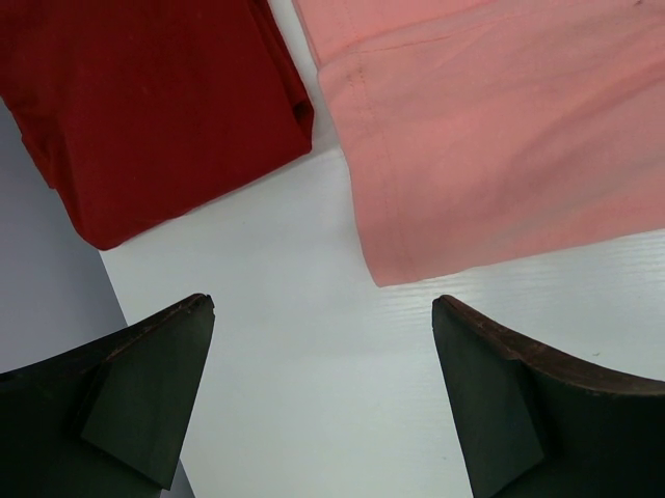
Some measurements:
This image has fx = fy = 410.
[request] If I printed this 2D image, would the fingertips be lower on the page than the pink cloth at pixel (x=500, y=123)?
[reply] yes
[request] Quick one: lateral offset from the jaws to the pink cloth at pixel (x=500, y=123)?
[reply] right 9.0 centimeters
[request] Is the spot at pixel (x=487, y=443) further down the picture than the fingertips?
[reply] yes
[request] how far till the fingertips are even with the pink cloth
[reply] 9.9 centimeters
